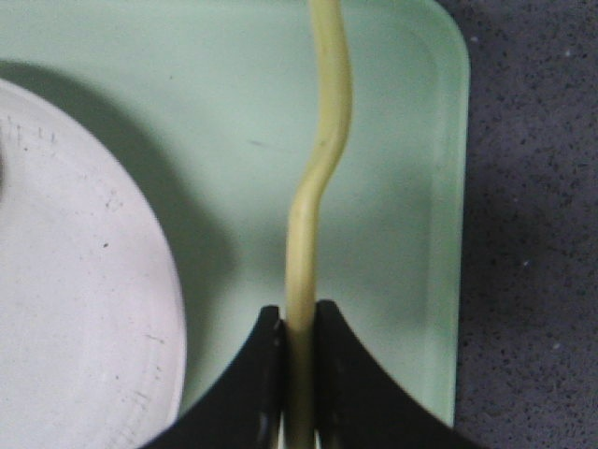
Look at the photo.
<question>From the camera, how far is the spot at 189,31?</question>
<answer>Its depth is about 19.0 centimeters.</answer>
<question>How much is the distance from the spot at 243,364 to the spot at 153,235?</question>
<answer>About 9.8 centimeters, straight-line.</answer>
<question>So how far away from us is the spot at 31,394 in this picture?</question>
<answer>About 18.7 centimeters.</answer>
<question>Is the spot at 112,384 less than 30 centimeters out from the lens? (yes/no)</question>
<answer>Yes.</answer>
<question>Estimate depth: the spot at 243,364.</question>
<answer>That's 8.6 centimeters.</answer>
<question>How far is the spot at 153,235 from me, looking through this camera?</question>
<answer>17.1 centimeters, roughly.</answer>
